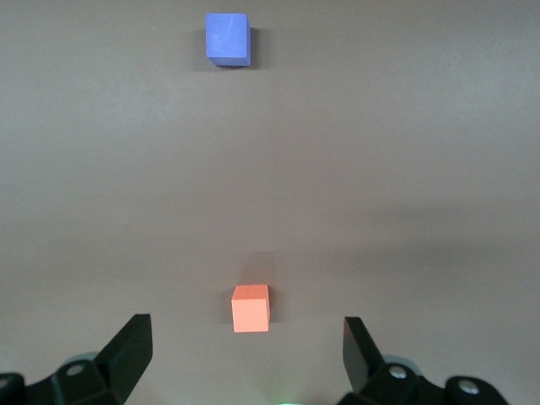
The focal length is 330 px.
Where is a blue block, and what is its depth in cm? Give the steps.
Pixel: (228, 29)
Endpoints: (206, 40), (250, 40)
Size in pixels = 250 - 206 = 44 px
Physical size ≈ 6.5 cm
Depth = focal length * physical size / size in pixels = 330 * 6.5 / 44 = 48.8 cm
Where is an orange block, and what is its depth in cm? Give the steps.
Pixel: (250, 301)
Endpoints: (249, 285), (251, 332)
Size in pixels = sqrt((251 - 249)^2 + (332 - 285)^2) = 47 px
Physical size ≈ 8.1 cm
Depth = focal length * physical size / size in pixels = 330 * 8.1 / 47 = 56.9 cm
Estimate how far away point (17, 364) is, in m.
0.666
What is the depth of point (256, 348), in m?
0.648
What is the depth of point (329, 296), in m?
0.620
